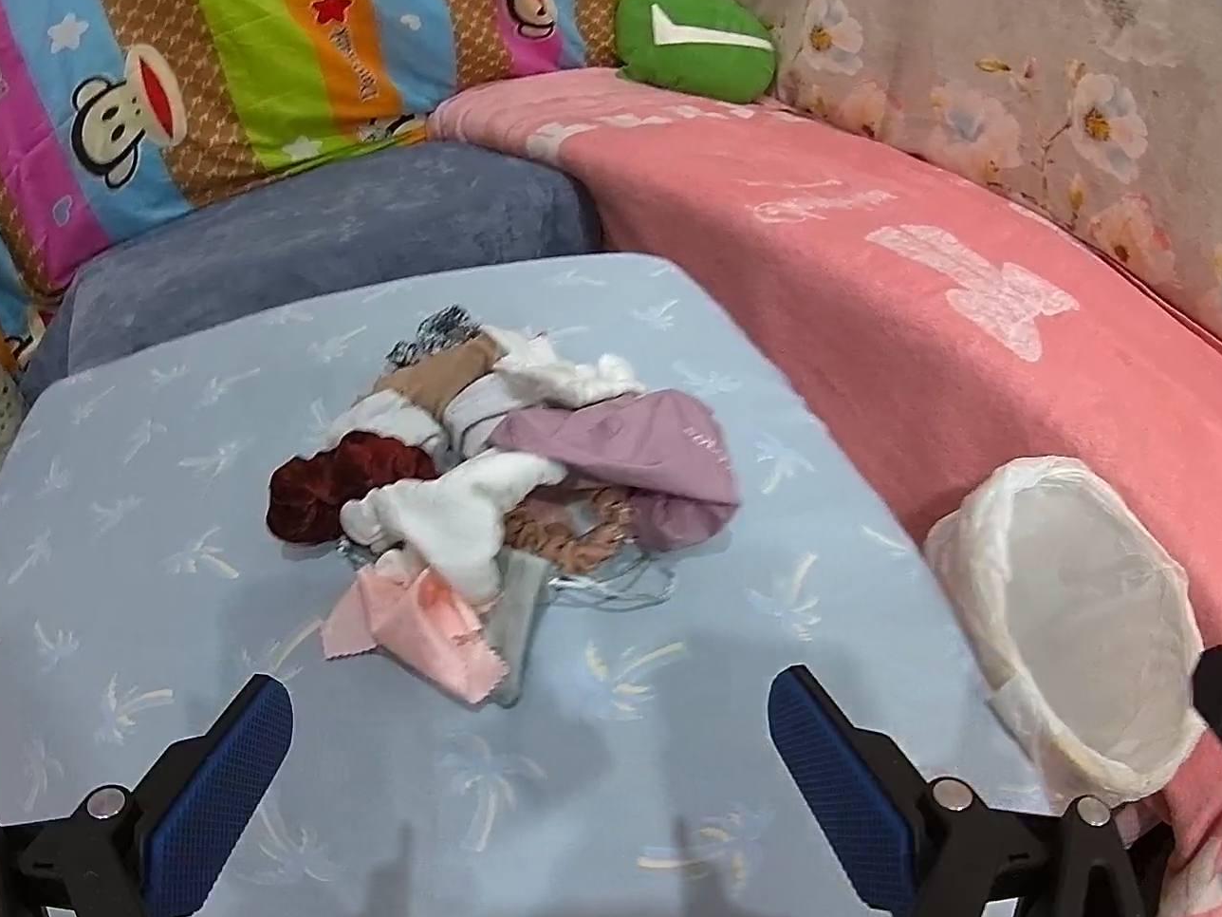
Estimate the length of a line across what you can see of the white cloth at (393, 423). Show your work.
Actual size: about 5.8 cm
Edges: (339, 416), (444, 430)
Size in pixels = sqrt((444 - 339)^2 + (430 - 416)^2) = 106 px
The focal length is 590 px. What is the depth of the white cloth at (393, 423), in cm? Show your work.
Depth = focal length * actual size / size in pixels = 590 * 5.8 / 106 = 32.3 cm
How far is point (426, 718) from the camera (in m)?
0.238
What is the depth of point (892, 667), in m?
0.237
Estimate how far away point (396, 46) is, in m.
0.729
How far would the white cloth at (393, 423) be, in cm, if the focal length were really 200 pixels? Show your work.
Depth = focal length * actual size / size in pixels = 200 * 5.8 / 106 = 10.9 cm
